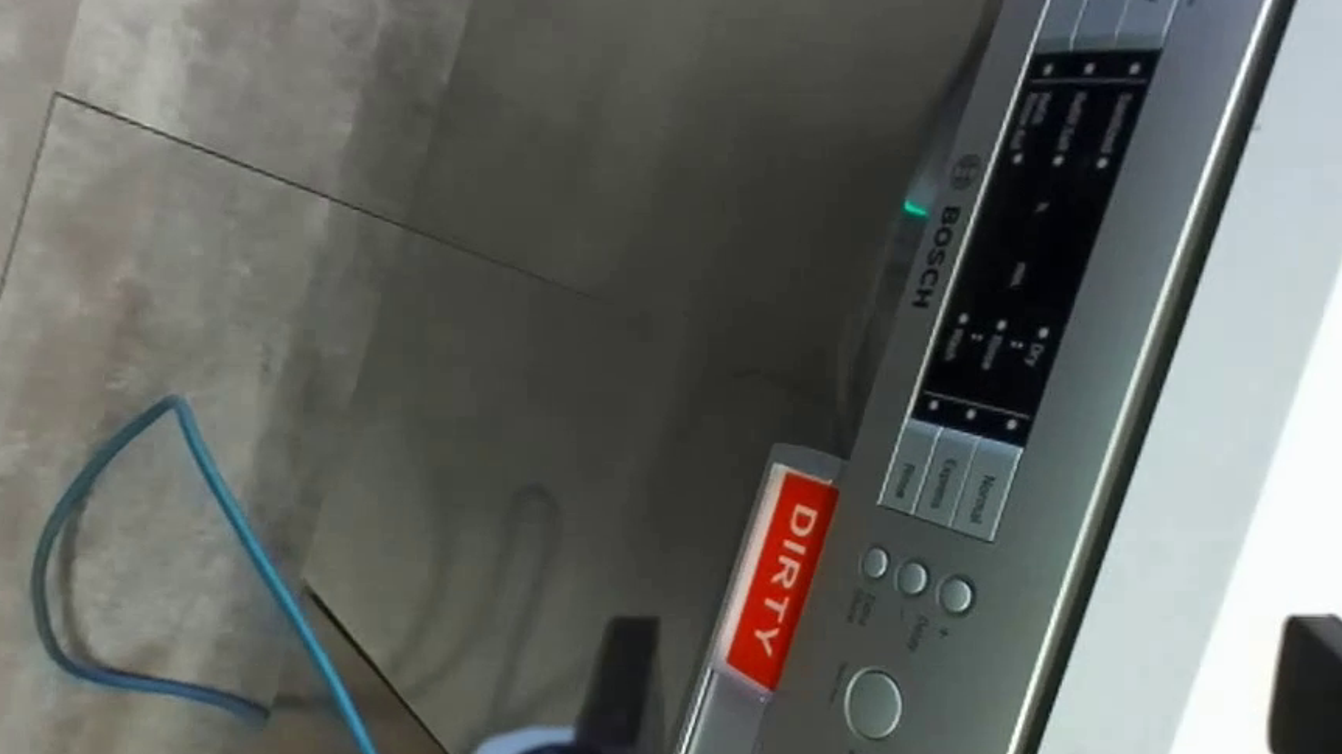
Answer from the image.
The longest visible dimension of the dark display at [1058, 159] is 12 centimetres.
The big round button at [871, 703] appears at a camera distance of 36 centimetres.
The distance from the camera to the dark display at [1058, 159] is 35 centimetres.
